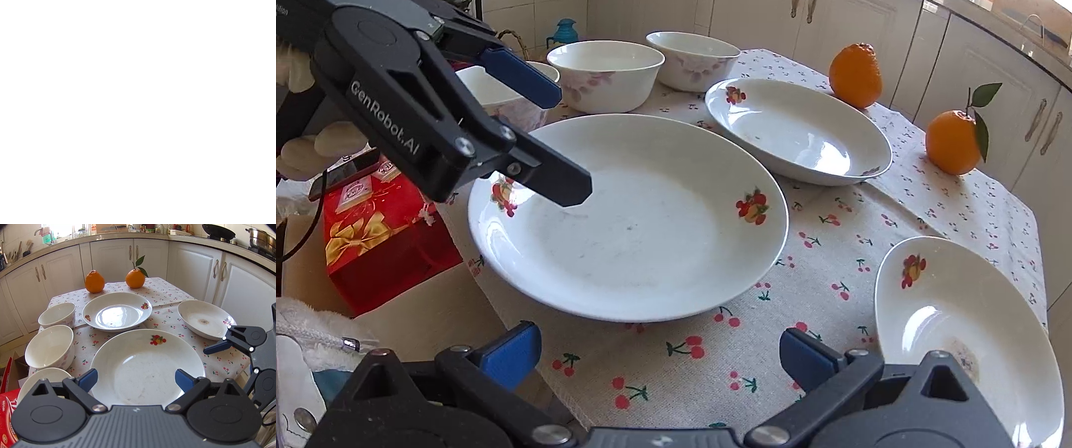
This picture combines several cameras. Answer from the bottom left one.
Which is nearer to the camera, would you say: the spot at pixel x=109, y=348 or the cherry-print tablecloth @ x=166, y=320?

spot at pixel x=109, y=348

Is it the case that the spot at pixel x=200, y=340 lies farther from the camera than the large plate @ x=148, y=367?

yes

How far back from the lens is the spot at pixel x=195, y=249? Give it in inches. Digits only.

29.9

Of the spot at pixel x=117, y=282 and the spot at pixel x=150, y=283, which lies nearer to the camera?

spot at pixel x=150, y=283

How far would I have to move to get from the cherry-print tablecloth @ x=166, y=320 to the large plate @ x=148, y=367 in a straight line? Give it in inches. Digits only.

6.5

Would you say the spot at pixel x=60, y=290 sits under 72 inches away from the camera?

yes

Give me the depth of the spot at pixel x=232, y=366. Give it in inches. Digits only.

8.7

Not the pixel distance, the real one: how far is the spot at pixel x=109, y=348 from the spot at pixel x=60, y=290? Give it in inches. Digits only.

41.7

